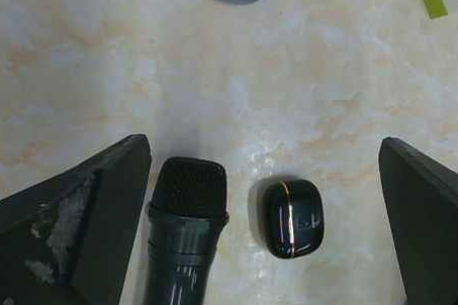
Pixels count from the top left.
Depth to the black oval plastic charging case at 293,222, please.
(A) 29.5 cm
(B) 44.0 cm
A
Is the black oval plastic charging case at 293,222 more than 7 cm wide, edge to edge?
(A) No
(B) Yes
A
